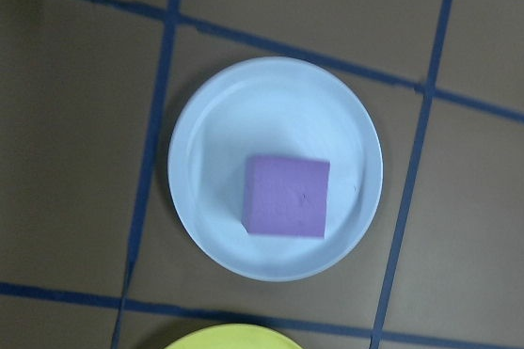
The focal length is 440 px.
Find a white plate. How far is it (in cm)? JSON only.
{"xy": [264, 105], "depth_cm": 38.0}
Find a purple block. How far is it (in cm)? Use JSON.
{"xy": [285, 187], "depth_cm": 34.9}
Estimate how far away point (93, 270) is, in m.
0.368
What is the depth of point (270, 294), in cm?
41.0
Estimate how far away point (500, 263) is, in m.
0.472
